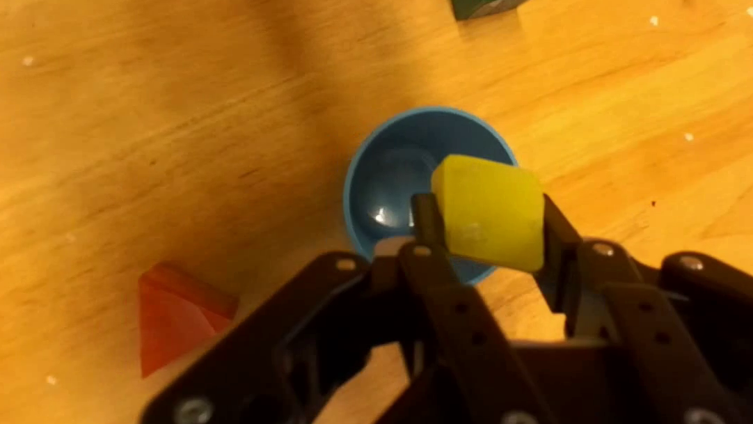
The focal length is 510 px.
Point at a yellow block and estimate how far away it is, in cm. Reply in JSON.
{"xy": [488, 192], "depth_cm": 15.3}
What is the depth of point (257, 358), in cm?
8.9
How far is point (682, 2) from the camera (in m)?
0.34
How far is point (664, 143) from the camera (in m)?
0.33
